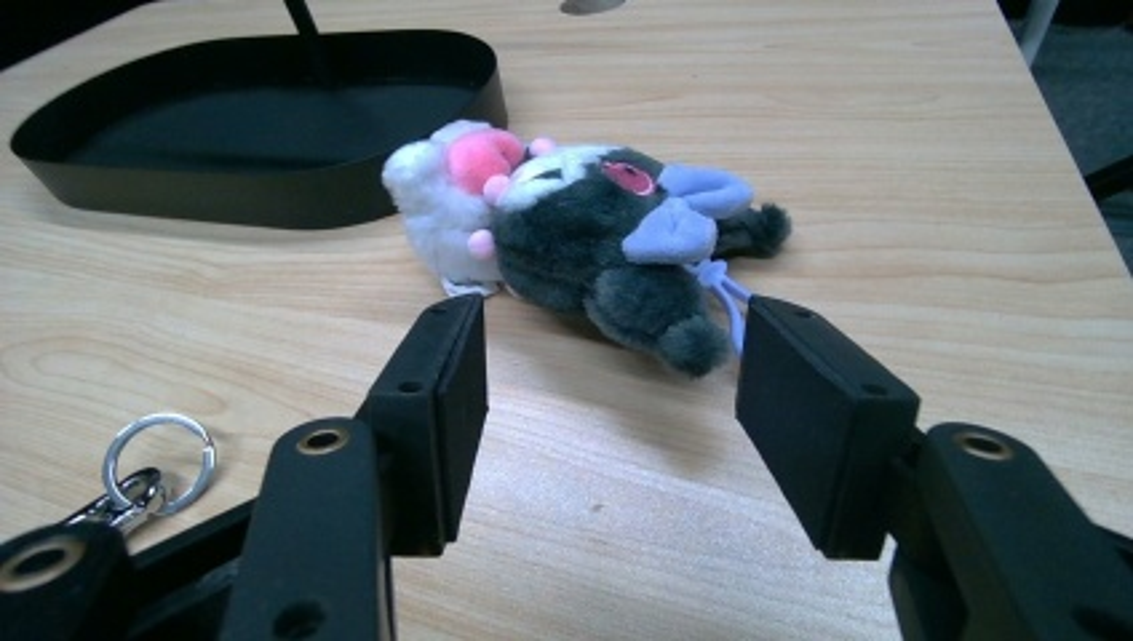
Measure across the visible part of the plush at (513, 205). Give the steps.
True span ≈ 11.9 cm
Edge pixels: (389, 163), (737, 283)
Span in the image = √((737 - 389)² + (283 - 163)²) = 368 px
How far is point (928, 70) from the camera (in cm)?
28.7
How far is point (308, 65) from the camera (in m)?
0.384
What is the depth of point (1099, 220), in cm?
20.1
